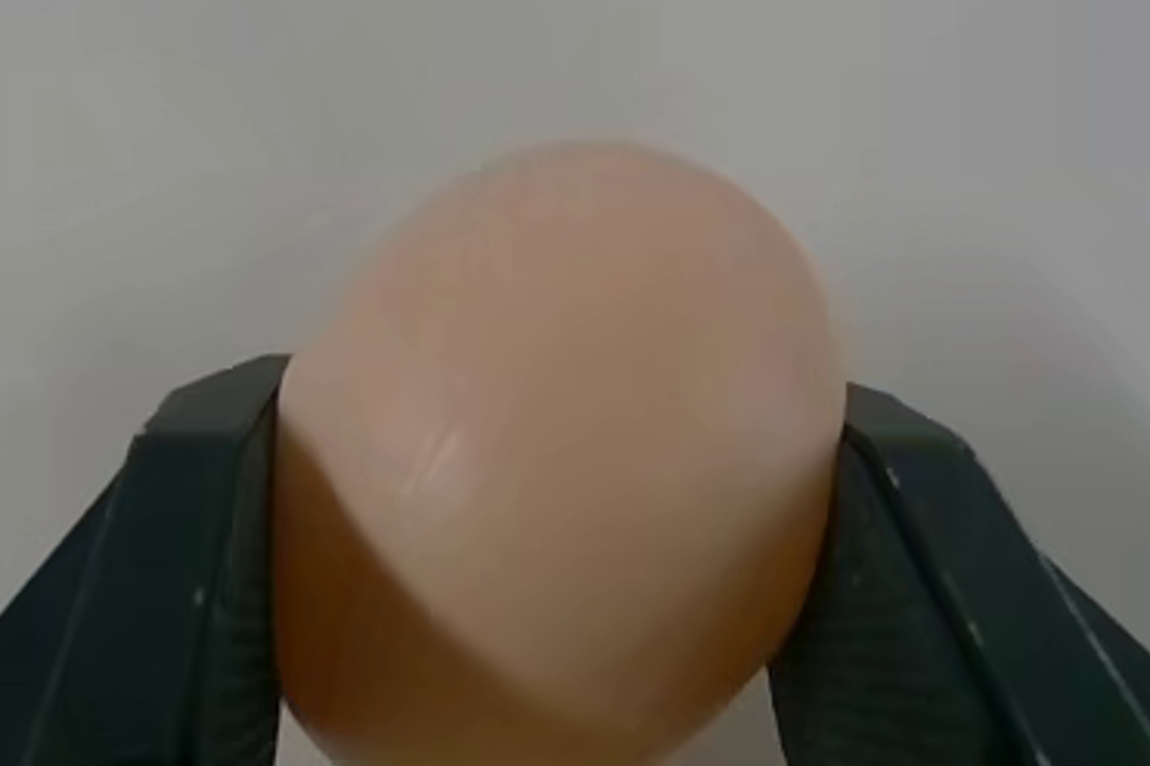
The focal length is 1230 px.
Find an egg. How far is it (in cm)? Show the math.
Location: (553, 472)
Endpoints: (277, 479), (832, 479)
Size in the image = 832 - 277 = 555 px
Real size ≈ 3.6 cm
Distance = focal length × real size / size in the image = 1230 × 3.6 / 555 = 8.0 cm
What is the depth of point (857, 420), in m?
0.081
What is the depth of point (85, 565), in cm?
6.8
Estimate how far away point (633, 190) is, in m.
0.085
